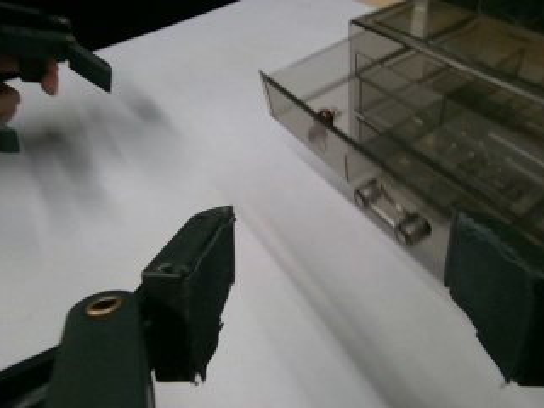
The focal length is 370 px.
Determine whether the box at <488, 135> is positioned farther from the camera than the spot at pixel <240, 289>. Answer in JSON.
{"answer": false}
How far off is the small metal latch at <391, 218> from whoever took this picture, in centimetres? Answer in JSON.
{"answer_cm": 14.5}
Work out whether the spot at pixel <99, 233> or the spot at pixel <359, 276> is the more distant one. Answer in JSON.
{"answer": "spot at pixel <99, 233>"}
Please estimate how far the small metal latch at <391, 218> lies from the box at <488, 135>. Give it in centimetres. Answer in JSON.
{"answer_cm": 7.5}
For this image, determine the depth of the spot at pixel <79, 274>. Give it in centimetres. Answer in JSON.
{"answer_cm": 26.6}
what is distance of the spot at pixel <22, 38> to the camera
Give it in centimetres. Answer in JSON.
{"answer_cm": 30.7}
